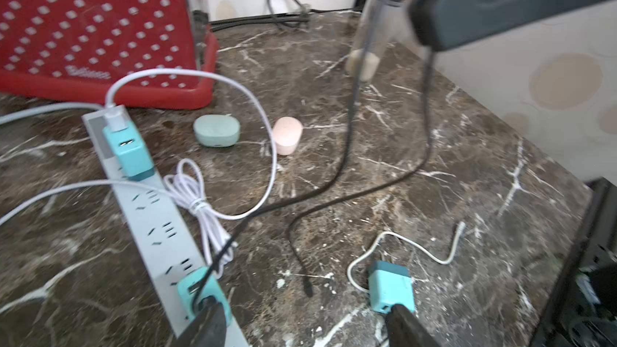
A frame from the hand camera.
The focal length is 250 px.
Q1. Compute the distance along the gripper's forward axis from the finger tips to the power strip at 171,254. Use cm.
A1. around 11.4 cm

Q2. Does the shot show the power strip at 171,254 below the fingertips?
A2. no

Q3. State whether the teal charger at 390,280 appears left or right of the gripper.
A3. right

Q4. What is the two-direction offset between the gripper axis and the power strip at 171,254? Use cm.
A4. 12.4 cm to the left / 7.6 cm down

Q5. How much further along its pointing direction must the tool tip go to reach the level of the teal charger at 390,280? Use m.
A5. around 0.127 m

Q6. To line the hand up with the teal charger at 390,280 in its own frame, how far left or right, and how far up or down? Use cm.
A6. 9.4 cm to the right / 12.3 cm down

